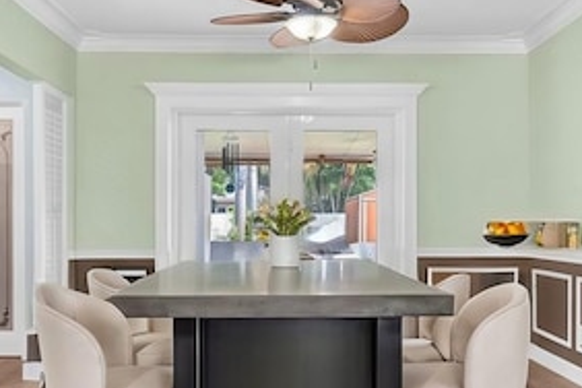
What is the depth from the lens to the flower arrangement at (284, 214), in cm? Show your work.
Opposite edges: (253, 217), (315, 217)
Actual size across the line of sight ≈ 25.8 cm
Size in pixels = 315 - 253 = 62 px
Focal length ≈ 710 px
Distance from the camera = focal length · actual size / size in pixels = 710 · 25.8 / 62 = 295.5 cm
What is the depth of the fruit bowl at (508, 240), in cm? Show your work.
Opposite edges: (482, 238), (528, 238)
Actual size across the line of sight ≈ 34.9 cm
Size in pixels = 528 - 482 = 46 px
Distance from the camera = focal length · actual size / size in pixels = 710 · 34.9 / 46 = 538.7 cm
